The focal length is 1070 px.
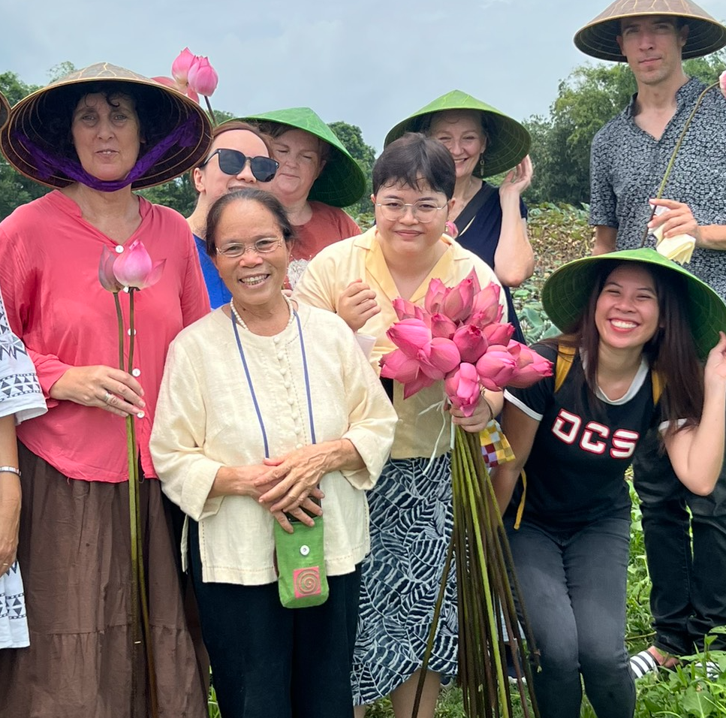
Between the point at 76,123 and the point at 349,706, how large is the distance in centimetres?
152

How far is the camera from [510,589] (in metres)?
2.74

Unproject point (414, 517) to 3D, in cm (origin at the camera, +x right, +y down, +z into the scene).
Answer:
(13, 42, 278)

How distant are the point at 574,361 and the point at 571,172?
28.9 metres

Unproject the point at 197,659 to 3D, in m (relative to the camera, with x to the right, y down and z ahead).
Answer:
(-0.41, 0.74, 2.57)

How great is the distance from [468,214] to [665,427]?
34.5 inches

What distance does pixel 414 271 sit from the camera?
109 inches

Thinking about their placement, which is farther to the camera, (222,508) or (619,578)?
(619,578)

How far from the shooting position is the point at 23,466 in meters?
2.45

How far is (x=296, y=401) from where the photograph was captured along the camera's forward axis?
2.48 m

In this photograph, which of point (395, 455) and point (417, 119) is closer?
point (395, 455)

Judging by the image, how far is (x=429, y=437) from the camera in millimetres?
2743

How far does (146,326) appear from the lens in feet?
8.26

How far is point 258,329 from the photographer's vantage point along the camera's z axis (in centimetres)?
251

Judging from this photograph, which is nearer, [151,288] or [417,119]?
[151,288]

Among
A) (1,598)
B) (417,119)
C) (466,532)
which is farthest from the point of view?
(417,119)

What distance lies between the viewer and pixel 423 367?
247 cm

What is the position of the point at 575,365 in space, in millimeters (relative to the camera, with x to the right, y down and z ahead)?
(598, 21, 3018)

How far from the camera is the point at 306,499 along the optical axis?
237 cm

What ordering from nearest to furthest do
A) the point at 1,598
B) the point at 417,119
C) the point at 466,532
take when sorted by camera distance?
the point at 1,598 < the point at 466,532 < the point at 417,119

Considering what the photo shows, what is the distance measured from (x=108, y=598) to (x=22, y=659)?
24cm

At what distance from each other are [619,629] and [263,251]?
1.42 metres

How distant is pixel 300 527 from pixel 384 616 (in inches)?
21.5
